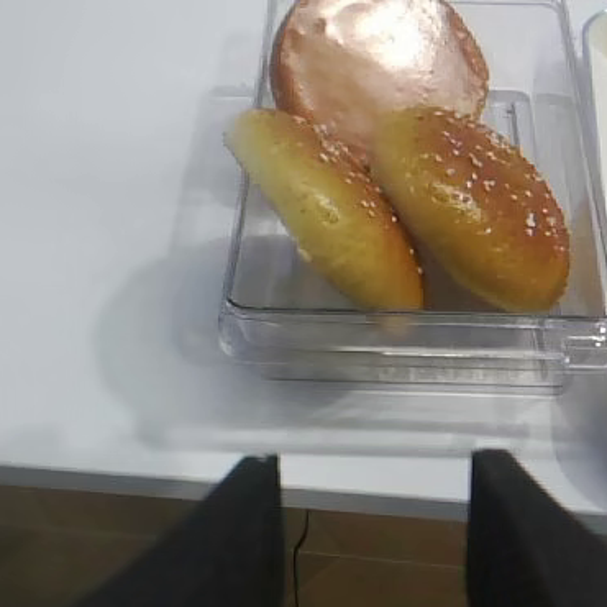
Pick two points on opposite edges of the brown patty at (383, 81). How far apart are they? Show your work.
Real size: about 10.2 cm
Edge pixels: (271, 81), (488, 81)
Apparent size = 488 - 271 = 217 px
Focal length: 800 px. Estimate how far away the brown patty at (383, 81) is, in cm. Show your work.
Depth = focal length * real size / apparent size = 800 * 10.2 / 217 = 37.6 cm
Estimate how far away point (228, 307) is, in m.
0.285
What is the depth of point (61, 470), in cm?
31.0
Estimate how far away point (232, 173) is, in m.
0.404
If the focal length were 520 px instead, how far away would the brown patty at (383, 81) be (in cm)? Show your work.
Depth = focal length * real size / apparent size = 520 * 10.2 / 217 = 24.4 cm
